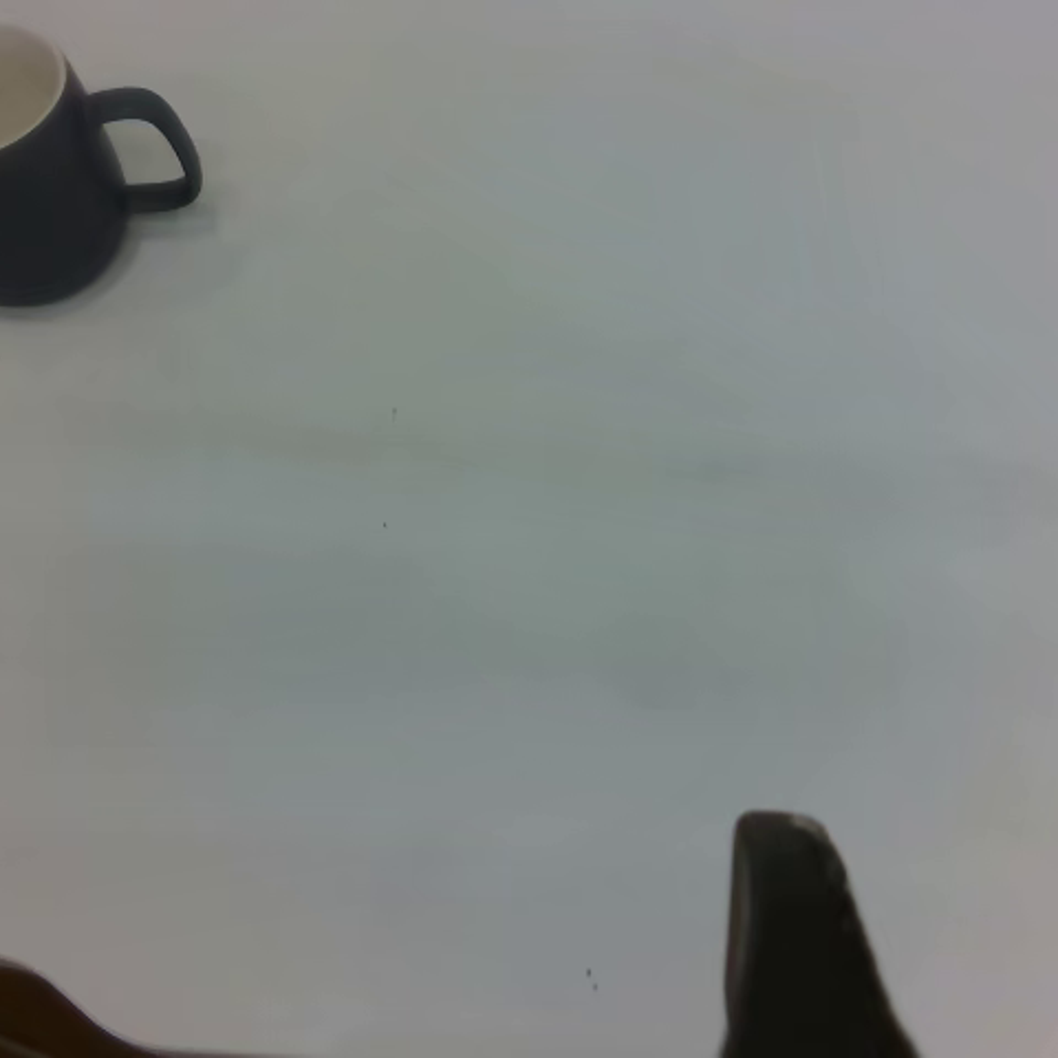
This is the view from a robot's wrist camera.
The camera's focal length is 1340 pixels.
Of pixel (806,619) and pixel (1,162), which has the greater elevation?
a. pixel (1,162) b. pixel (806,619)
a
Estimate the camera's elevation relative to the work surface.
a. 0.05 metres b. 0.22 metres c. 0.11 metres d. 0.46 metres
d
